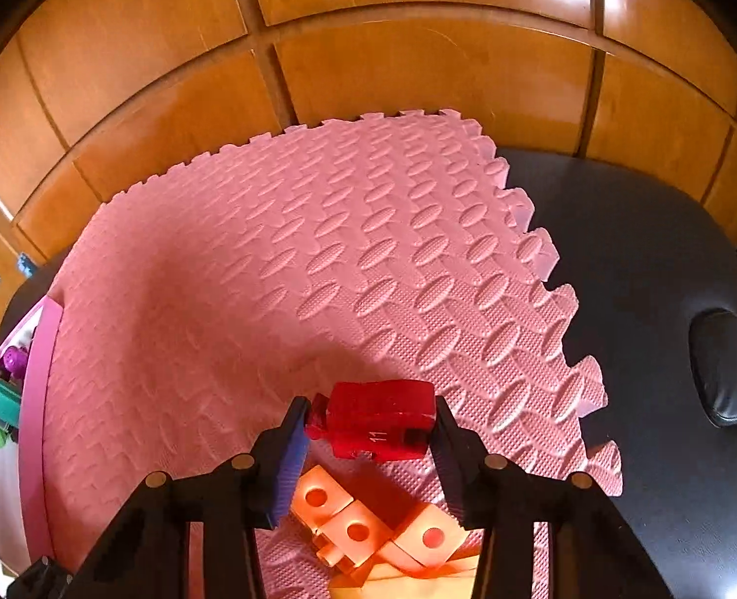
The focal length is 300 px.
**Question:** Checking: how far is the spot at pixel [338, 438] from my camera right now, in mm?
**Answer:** Roughly 100 millimeters.

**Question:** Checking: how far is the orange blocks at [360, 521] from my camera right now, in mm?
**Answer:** Roughly 85 millimeters.

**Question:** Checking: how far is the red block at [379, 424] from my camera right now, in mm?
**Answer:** Roughly 95 millimeters.

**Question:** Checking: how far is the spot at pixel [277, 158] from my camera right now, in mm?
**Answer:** Roughly 277 millimeters.

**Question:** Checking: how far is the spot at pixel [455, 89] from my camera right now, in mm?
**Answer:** Roughly 281 millimeters.

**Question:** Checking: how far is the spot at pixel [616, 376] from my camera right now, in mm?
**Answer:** Roughly 118 millimeters.

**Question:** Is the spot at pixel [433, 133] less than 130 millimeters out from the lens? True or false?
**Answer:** False.

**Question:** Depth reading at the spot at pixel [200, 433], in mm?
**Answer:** 130 millimeters, roughly.

